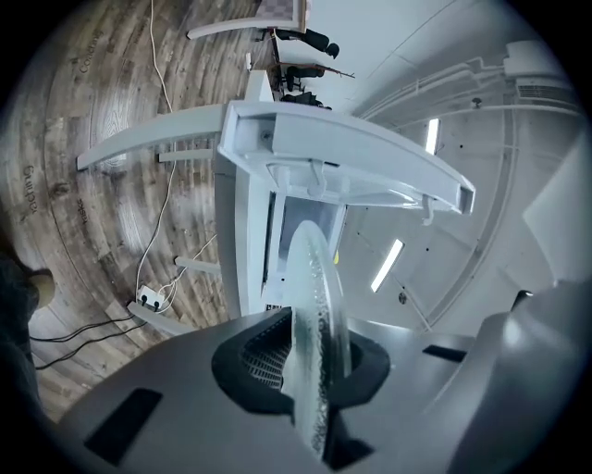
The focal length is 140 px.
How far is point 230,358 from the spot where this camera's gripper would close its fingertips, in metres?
0.074

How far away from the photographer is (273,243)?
46.4cm

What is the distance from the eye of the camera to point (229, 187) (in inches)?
8.23

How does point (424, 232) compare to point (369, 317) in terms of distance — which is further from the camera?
point (369, 317)

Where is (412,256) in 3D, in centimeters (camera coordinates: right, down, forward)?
(239.9, 38.8, 239.4)

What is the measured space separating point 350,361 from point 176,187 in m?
1.211

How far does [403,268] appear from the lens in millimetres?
2533

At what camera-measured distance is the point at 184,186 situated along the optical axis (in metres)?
0.860

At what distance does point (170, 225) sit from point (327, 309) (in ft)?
3.805

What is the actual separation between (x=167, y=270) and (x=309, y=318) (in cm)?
118.7

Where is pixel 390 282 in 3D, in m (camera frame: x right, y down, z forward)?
(2.113, 1.000, 2.697)

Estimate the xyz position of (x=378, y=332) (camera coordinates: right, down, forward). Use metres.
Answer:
(0.045, 0.052, 0.061)

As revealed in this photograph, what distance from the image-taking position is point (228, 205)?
221 millimetres

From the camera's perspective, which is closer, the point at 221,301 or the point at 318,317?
the point at 318,317

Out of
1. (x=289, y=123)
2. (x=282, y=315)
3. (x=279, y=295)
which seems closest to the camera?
(x=289, y=123)

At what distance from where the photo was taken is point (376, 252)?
3.416m

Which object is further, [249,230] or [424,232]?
[424,232]

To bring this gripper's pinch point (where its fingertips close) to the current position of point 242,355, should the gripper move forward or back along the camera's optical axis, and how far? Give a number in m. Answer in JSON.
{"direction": "back", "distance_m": 0.058}

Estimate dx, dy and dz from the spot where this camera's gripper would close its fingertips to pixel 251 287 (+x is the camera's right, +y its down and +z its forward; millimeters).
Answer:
(-112, 60, 192)

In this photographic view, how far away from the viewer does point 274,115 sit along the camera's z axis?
76mm

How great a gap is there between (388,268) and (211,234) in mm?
2864

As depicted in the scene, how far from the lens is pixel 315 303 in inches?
3.17

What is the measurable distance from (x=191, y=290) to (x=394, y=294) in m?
3.498

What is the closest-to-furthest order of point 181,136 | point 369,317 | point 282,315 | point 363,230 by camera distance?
point 282,315 < point 181,136 < point 369,317 < point 363,230

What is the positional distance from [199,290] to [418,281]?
3.494 metres

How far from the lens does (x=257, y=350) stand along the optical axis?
65 mm

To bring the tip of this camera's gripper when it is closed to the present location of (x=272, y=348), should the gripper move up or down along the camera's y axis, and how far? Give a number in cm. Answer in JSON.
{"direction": "down", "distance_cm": 2.0}
